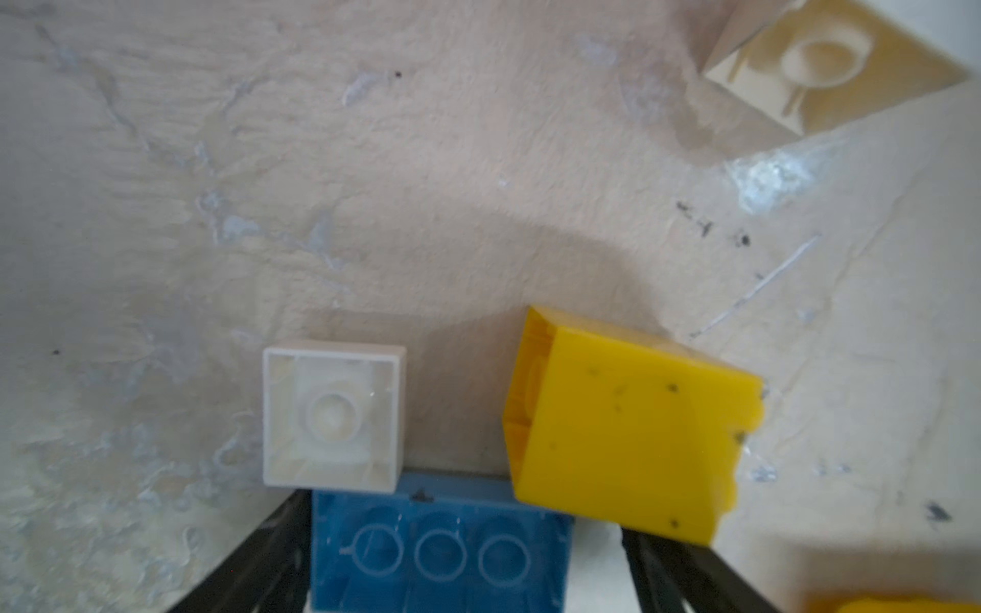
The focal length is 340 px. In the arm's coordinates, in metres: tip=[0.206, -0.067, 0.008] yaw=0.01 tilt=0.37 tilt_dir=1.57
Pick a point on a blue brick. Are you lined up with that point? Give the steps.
Blue brick: at (441, 546)
Where the gripper would land: (468, 493)
Error right in the image ≈ -0.007 m
Error up in the image ≈ -0.006 m
Image right, in the arm's axes = (cos(yaw), sin(yaw)) = (cos(0.01), sin(0.01)) = (1.000, 0.010)
Image up, in the arm's axes = (-sin(yaw), cos(yaw)) = (-0.010, 1.000)
Move = error right × image right + error up × image up = -0.007 × (1.000, 0.010) + (-0.006) × (-0.010, 1.000) = (-0.007, -0.006) m
Goal = tip + move = (0.206, -0.067) + (-0.007, -0.006) = (0.199, -0.073) m
Distance to move = √((-0.007)² + (-0.006)²) = 0.009 m
Lined up (within 0.02 m)? 0.009 < 0.02, so yes
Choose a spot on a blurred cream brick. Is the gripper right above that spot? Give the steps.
Blurred cream brick: at (828, 64)
Where the gripper would land: (468, 493)
Error right in the image ≈ 0.075 m
Error up in the image ≈ 0.097 m
Image right, in the arm's axes = (cos(yaw), sin(yaw)) = (cos(0.01), sin(0.01)) = (1.000, 0.010)
Image up, in the arm's axes = (-sin(yaw), cos(yaw)) = (-0.010, 1.000)
Move = error right × image right + error up × image up = 0.075 × (1.000, 0.010) + 0.097 × (-0.010, 1.000) = (0.074, 0.098) m
Goal = tip + move = (0.206, -0.067) + (0.074, 0.098) = (0.280, 0.031) m
Distance to move = √(0.074² + 0.098²) = 0.123 m
Lined up (within 0.02 m)? 0.123 ≥ 0.02, so no
